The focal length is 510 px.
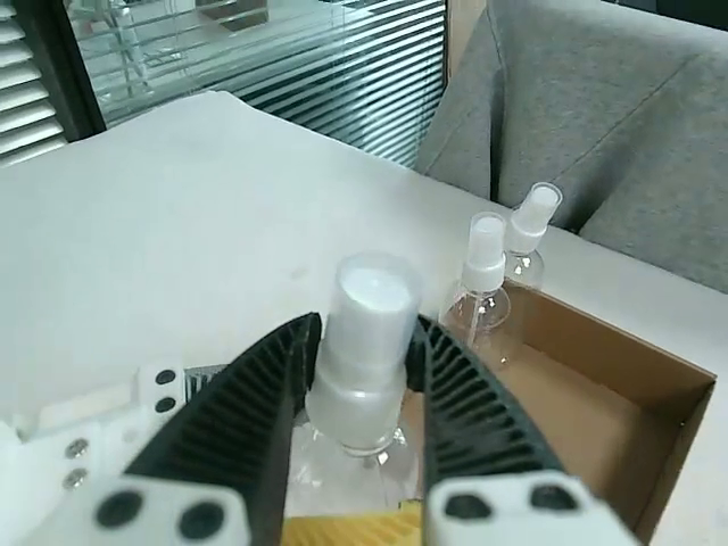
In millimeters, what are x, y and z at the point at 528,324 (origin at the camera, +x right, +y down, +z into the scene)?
(123, 41, 411)

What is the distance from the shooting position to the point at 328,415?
5.59 inches

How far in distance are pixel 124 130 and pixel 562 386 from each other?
720 mm

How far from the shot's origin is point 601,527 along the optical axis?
7.4 centimetres

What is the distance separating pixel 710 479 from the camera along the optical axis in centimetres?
33.3

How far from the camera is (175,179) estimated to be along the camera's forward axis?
25.80 inches

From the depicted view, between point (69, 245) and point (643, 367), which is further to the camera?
point (69, 245)

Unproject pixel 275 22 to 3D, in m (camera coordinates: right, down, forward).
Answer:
(-0.189, -0.480, 0.984)

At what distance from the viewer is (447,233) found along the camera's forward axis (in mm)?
564

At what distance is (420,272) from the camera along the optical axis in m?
0.506

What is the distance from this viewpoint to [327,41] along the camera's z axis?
1105 millimetres

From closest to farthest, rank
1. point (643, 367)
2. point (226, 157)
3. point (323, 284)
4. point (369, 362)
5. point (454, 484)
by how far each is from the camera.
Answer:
1. point (454, 484)
2. point (369, 362)
3. point (643, 367)
4. point (323, 284)
5. point (226, 157)

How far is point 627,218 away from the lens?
1.604 ft

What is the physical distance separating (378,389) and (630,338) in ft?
0.939

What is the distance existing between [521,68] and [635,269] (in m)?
0.226

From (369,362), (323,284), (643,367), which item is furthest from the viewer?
(323,284)

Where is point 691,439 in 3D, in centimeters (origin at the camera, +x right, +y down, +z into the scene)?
(19.7, 10.4, 32.1)

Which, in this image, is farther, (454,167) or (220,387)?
(454,167)

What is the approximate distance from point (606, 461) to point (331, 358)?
0.917 ft

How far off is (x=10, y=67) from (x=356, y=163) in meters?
0.448

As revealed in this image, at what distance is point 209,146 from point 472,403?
0.718 meters

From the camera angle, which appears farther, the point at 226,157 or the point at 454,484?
the point at 226,157

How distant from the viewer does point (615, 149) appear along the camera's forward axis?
1.483 ft
